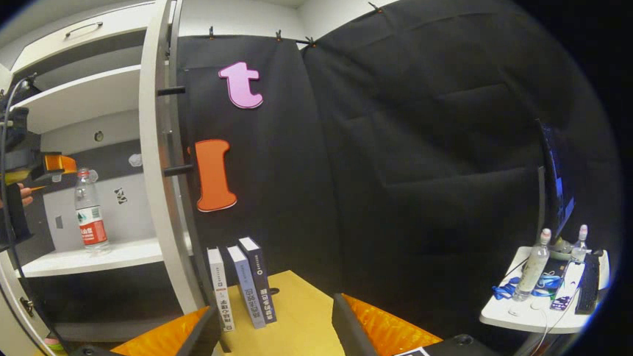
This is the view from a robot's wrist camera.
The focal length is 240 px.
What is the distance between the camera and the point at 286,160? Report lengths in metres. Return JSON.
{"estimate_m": 1.072}
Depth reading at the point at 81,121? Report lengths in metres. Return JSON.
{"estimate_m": 0.464}
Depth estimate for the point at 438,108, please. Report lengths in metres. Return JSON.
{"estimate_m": 0.798}
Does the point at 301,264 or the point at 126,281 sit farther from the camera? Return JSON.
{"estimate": "point at 301,264"}
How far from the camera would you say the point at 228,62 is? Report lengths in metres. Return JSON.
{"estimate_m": 0.988}
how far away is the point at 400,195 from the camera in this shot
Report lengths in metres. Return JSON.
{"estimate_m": 0.960}
